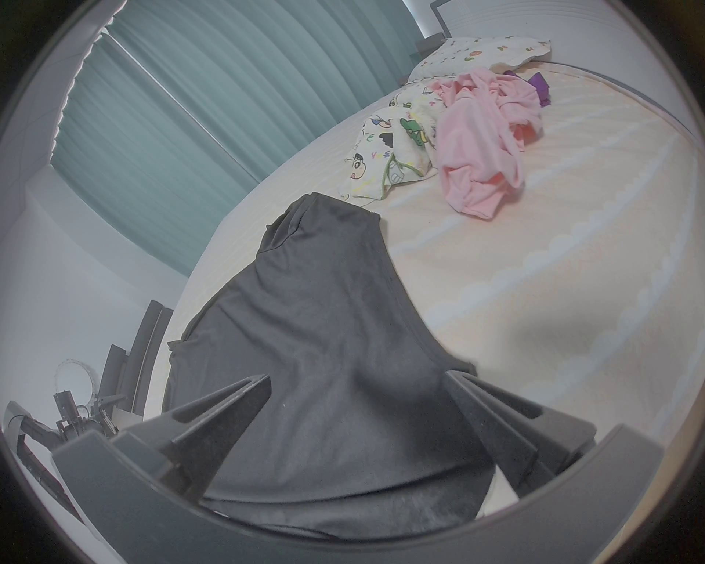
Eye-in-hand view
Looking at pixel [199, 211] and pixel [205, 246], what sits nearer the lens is pixel [199, 211].
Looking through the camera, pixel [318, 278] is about 21.6 cm away.
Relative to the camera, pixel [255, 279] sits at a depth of 30.7 cm.
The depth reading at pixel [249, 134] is 108.5 cm.
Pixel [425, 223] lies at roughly 18.2 cm from the camera.
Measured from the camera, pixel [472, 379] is 7.5 cm away.
